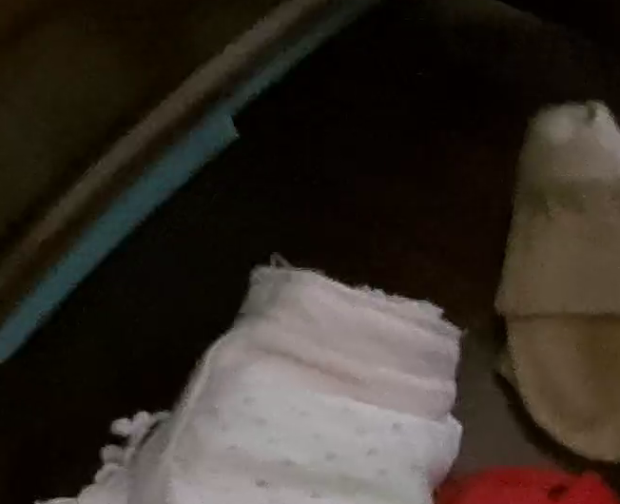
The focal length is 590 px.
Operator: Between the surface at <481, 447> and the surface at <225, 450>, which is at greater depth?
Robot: surface at <481, 447>
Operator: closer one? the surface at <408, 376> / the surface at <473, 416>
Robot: surface at <408, 376>
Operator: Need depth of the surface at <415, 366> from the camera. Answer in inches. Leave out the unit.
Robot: 4.1
